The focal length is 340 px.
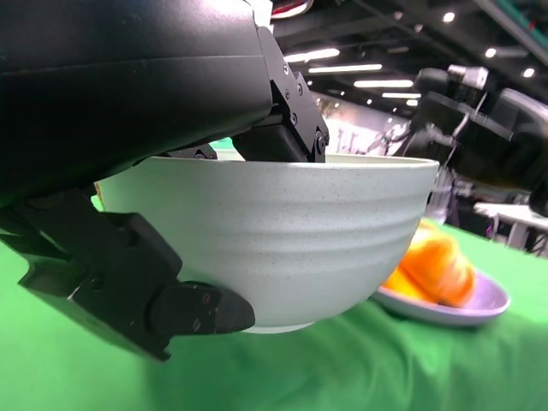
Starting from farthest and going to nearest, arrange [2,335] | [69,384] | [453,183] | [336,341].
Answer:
[453,183] → [336,341] → [2,335] → [69,384]

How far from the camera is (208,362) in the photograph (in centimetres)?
22.3

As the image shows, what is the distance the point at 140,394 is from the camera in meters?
0.189

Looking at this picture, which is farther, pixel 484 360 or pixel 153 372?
pixel 484 360

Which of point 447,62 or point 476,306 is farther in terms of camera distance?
point 447,62

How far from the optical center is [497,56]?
490.4cm

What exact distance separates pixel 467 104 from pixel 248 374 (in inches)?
12.35

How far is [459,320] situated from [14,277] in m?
0.389

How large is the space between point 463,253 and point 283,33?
17.637 feet

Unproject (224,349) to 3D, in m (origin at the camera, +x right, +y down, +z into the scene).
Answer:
(-0.039, 0.103, 0.238)

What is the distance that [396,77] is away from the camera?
17.972 ft

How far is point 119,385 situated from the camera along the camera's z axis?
19.2cm

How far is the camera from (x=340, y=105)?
5.910 m

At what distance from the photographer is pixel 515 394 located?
28.2 centimetres

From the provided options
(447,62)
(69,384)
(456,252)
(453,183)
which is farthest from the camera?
(447,62)

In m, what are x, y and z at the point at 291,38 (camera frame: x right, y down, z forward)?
(0.196, -2.743, 5.429)

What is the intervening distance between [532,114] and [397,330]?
0.739ft

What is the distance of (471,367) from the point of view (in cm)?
27.9

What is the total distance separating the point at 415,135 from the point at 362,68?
5.828m

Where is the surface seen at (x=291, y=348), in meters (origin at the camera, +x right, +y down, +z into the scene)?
(0.009, 0.108, 0.252)

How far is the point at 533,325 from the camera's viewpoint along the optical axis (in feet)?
1.159

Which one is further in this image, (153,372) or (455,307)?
(455,307)

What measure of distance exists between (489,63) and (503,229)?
385.6 cm
